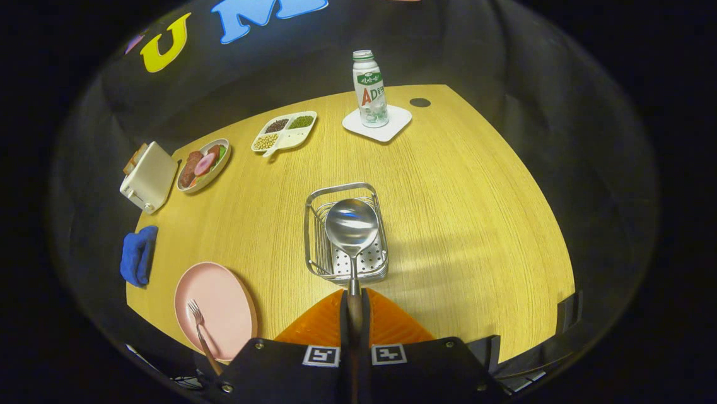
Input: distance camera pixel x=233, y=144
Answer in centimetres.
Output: 53.8 centimetres, roughly.
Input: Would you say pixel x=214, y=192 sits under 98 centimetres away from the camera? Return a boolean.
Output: True
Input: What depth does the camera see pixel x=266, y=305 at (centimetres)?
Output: I'd say 23.7 centimetres.
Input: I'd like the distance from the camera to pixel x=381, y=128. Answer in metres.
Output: Approximately 0.415 metres.
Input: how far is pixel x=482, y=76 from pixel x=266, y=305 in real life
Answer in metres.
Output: My estimate is 0.938 metres.
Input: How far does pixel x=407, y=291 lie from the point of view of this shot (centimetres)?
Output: Maybe 22.5 centimetres.
